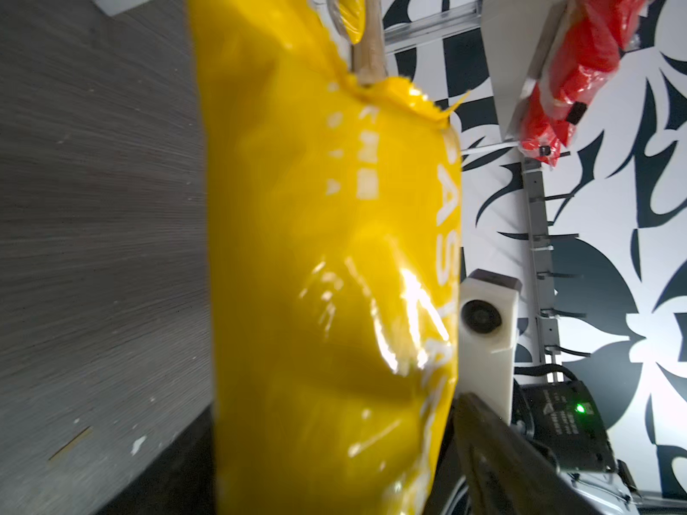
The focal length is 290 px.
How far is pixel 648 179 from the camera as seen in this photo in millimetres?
573

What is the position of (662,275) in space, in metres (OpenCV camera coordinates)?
(0.646, 0.033, 0.582)

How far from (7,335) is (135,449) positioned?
4.37 inches

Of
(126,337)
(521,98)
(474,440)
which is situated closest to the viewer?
(474,440)

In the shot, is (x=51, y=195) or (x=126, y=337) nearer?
(x=51, y=195)

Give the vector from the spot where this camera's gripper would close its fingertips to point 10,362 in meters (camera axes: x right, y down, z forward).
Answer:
(-0.173, 0.004, 0.057)

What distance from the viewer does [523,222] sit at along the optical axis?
0.642m

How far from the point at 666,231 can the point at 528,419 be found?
0.651m

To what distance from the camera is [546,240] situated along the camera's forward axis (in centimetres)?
60.3

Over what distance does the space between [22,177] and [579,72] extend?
1.188 ft

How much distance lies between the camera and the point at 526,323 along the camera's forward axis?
25.92 inches

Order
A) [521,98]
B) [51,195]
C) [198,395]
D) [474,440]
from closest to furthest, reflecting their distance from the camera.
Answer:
[474,440] < [51,195] < [198,395] < [521,98]

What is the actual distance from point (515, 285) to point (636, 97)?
0.710 m

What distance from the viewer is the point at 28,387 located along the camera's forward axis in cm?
16.0

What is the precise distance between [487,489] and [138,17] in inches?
14.27

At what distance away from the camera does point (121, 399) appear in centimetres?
20.4

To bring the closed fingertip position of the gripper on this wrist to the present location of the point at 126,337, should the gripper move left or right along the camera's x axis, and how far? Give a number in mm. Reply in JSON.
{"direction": "left", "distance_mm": 156}

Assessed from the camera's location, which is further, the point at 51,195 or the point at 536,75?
the point at 536,75

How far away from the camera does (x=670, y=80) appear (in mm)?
547

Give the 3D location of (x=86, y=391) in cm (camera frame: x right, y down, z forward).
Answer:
(-16.2, 7.8, 18.5)

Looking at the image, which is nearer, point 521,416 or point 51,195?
point 51,195

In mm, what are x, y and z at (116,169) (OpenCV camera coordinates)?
(-168, -62, 211)

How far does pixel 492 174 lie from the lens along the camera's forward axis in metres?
0.650

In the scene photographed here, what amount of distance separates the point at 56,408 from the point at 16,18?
21.3 cm

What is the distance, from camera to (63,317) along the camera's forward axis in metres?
0.176

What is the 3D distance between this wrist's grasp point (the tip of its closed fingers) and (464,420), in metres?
0.038

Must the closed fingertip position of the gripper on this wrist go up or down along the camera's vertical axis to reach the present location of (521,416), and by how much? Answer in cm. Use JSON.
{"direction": "down", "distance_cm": 6.1}
